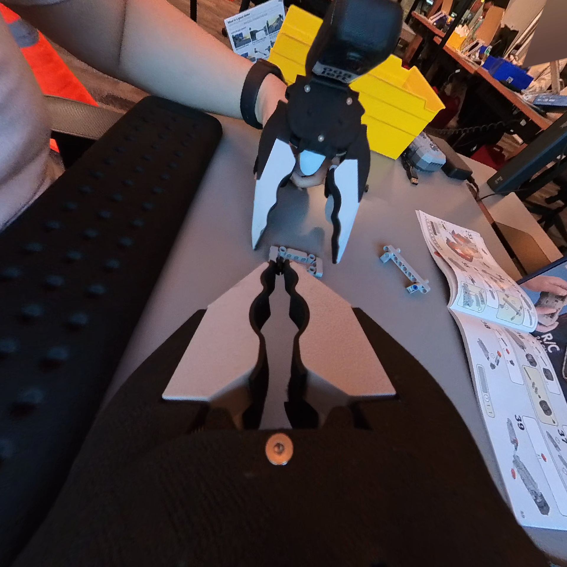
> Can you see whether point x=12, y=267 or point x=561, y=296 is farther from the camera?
point x=561, y=296
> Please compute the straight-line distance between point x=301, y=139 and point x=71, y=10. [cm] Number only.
26.0
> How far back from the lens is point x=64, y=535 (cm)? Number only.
4.2
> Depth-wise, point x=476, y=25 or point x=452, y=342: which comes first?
point x=452, y=342
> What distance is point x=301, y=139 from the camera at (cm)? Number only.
22.2
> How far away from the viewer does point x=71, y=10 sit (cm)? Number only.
23.2
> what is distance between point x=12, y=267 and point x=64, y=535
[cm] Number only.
17.5
